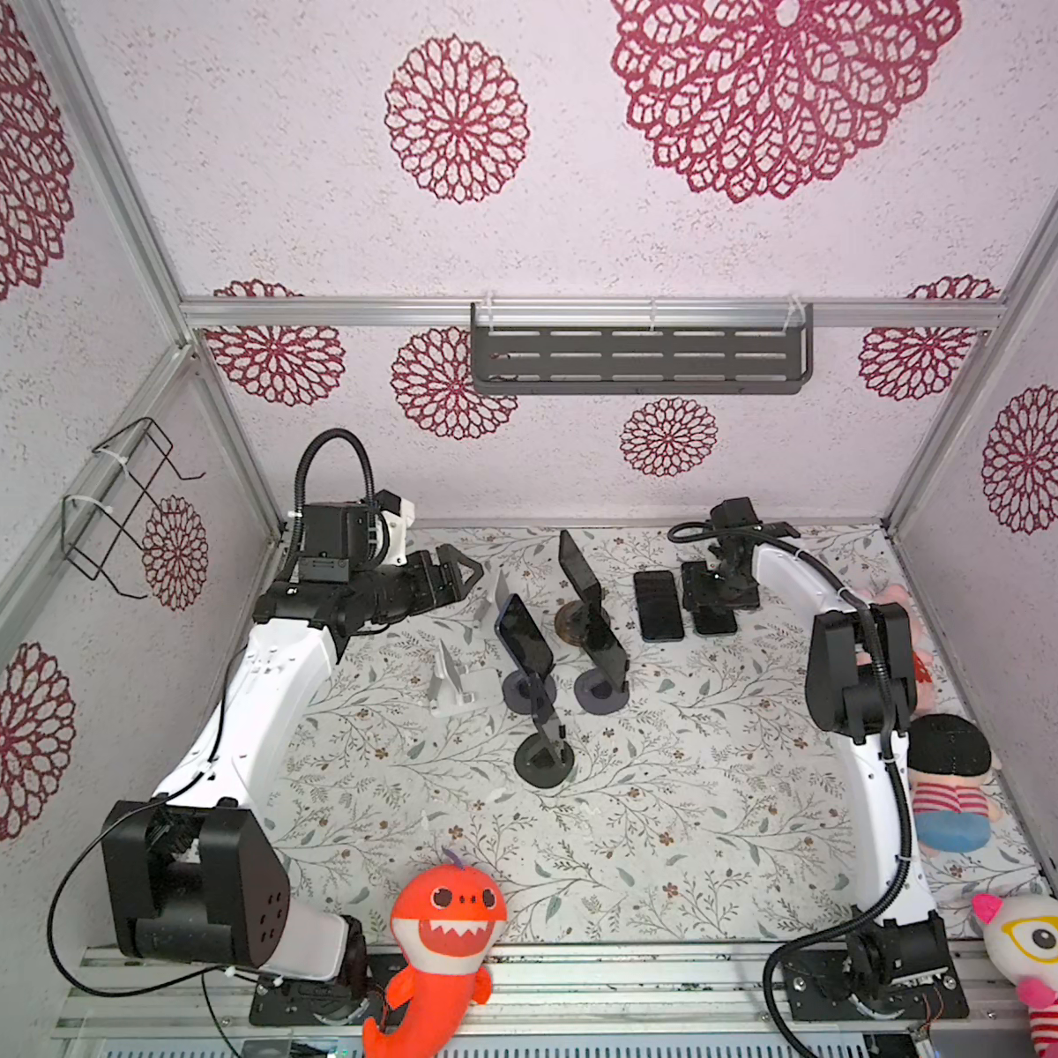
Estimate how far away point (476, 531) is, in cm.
123.2
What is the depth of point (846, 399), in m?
1.09
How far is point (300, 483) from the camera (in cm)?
63.4
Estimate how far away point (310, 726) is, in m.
0.97
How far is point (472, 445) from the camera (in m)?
1.16
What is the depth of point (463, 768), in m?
0.93
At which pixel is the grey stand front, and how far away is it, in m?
(541, 761), 0.914 m
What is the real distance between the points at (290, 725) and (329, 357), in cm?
69.5
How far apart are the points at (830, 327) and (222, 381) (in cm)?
94.9
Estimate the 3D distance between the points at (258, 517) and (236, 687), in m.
0.81
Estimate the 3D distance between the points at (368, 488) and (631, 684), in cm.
50.4
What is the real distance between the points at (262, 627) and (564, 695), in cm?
53.8
